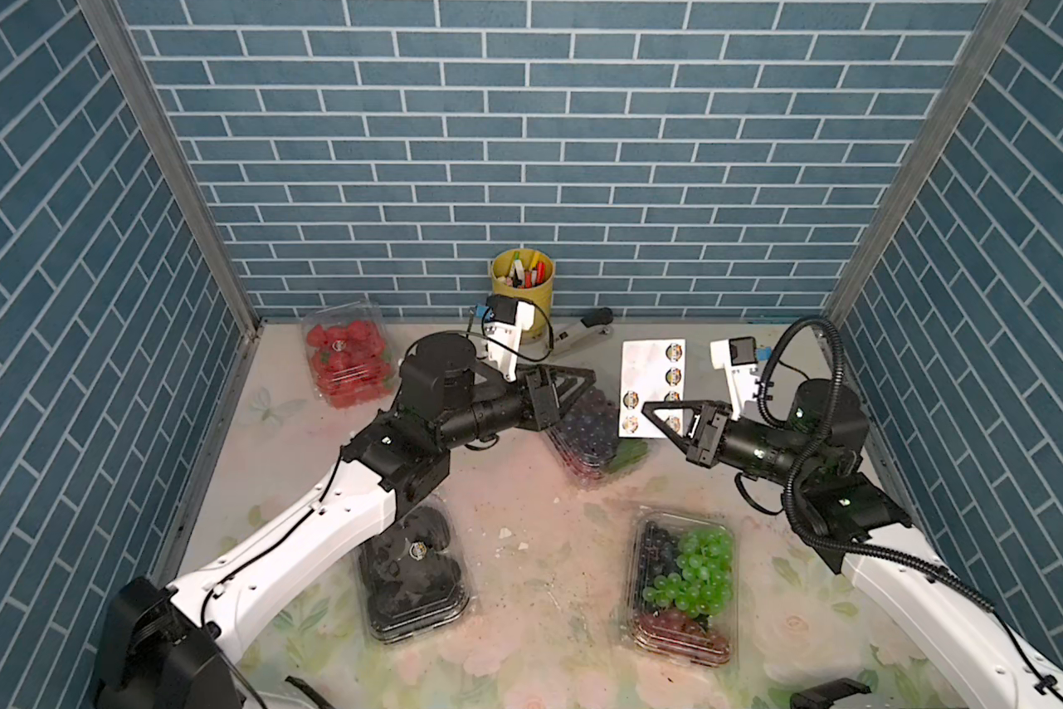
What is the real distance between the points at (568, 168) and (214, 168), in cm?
58.5
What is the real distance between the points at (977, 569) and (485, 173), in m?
0.96
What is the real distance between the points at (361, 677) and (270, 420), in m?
0.48
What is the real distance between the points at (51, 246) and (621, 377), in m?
0.71
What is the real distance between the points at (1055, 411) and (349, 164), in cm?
105.3
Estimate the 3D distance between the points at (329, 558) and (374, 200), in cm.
72.5
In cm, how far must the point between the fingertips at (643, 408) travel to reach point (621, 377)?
4.6
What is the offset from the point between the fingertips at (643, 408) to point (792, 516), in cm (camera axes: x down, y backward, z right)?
9.7, 14.3, 11.5
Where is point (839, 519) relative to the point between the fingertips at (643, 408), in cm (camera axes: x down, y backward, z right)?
9.4, 16.7, 14.7
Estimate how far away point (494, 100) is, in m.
0.93
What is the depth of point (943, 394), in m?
0.95
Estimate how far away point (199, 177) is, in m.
1.02
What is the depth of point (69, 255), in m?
0.77
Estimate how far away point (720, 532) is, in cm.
86.5
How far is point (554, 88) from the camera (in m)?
0.91
